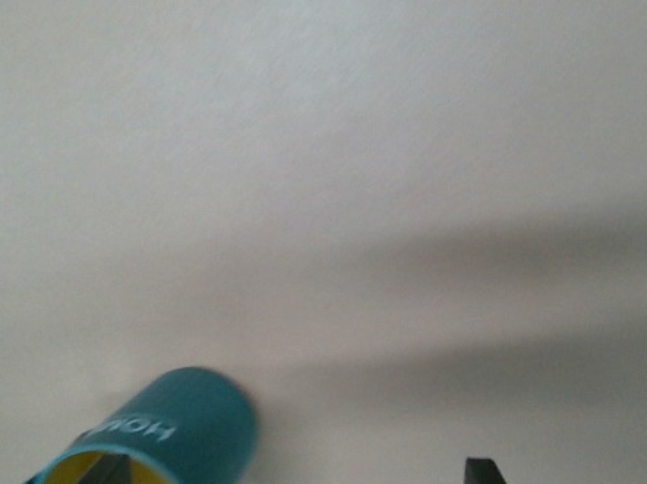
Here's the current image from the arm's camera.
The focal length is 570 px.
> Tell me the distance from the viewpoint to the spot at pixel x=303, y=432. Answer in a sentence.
Relative to the camera, the spot at pixel x=303, y=432 sits at a depth of 33.0 centimetres.
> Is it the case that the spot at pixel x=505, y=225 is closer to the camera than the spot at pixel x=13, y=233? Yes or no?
yes
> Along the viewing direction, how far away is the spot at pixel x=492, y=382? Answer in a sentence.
The distance between the lens and the spot at pixel x=492, y=382 is 30.4 centimetres.
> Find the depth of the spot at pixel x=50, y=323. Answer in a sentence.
The depth at the spot at pixel x=50, y=323 is 34.7 centimetres.
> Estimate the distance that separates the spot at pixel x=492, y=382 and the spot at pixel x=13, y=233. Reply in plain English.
Straight-line distance, the spot at pixel x=492, y=382 to the spot at pixel x=13, y=233: 29.0 centimetres.
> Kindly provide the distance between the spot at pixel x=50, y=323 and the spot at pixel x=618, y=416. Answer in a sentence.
The real-world distance between the spot at pixel x=50, y=323 and the spot at pixel x=618, y=416 is approximately 33.2 centimetres.
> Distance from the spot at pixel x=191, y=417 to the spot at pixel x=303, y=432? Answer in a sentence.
The 3D distance between the spot at pixel x=303, y=432 and the spot at pixel x=191, y=417 comes to 7.7 centimetres.
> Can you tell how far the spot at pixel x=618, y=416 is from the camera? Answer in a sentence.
The estimated depth of the spot at pixel x=618, y=416 from the camera is 29.5 centimetres.
